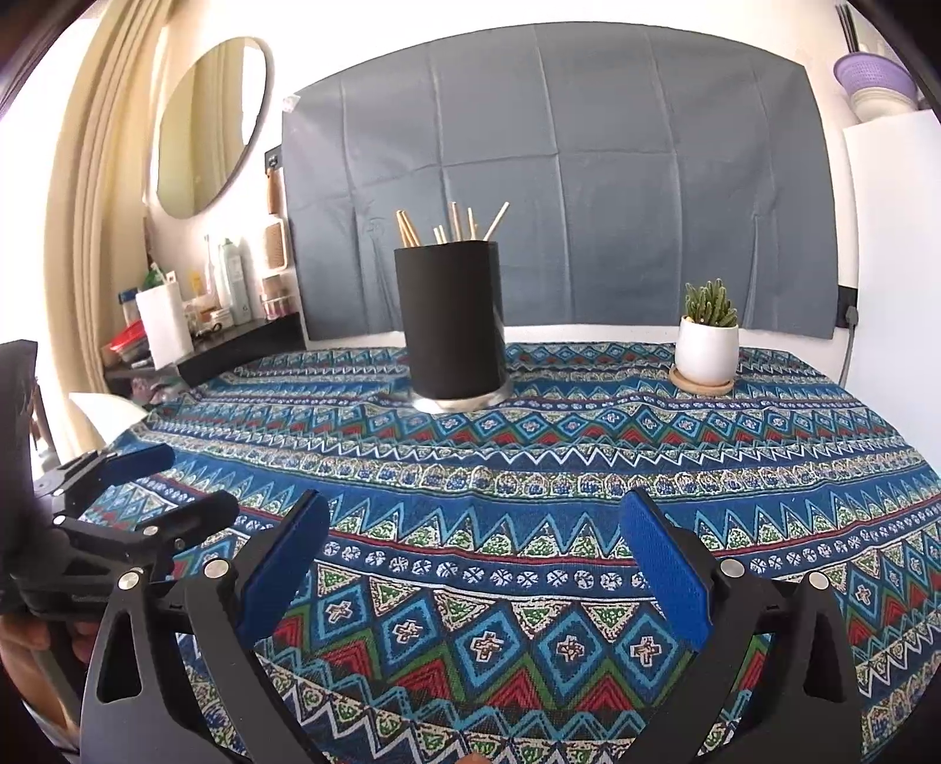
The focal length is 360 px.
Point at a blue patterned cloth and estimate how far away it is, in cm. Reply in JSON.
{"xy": [475, 603], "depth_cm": 15.6}
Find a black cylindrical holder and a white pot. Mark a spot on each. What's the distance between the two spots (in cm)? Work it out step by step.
Black cylindrical holder: at (449, 285), depth ≈ 32.2 cm
White pot: at (707, 351), depth ≈ 32.3 cm
Gap in the image plane ≈ 27.6 cm
Depth gap = 32.3 - 32.2 = 0.1 cm
Total distance = √(gap in the image plane² + depth gap²) = √(27.6² + 0.1²) = 27.6 cm
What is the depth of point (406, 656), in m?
0.13
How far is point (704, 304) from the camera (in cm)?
32.6
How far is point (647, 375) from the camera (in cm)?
39.7
